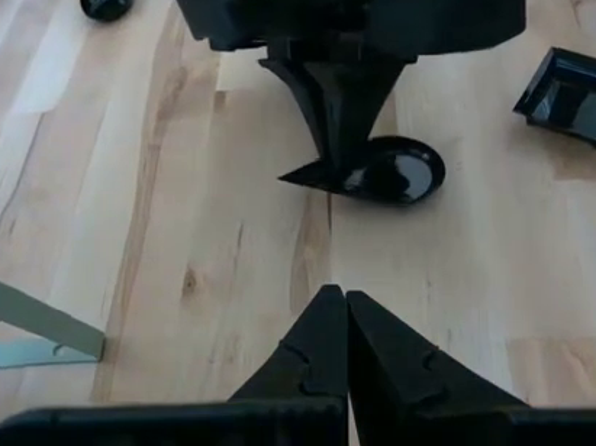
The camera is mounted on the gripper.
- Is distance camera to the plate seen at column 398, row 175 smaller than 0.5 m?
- yes
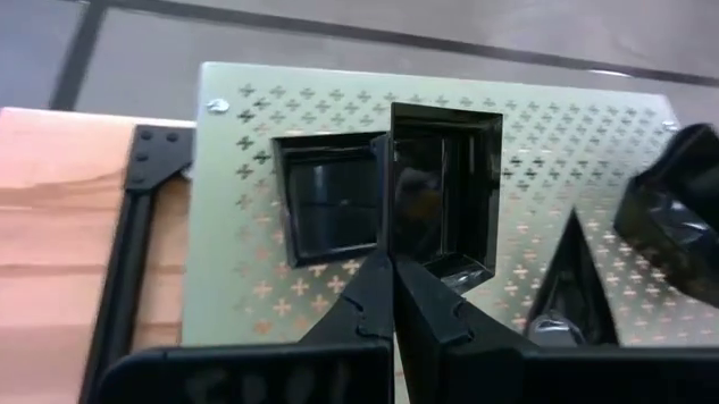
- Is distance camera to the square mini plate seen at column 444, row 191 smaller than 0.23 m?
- yes
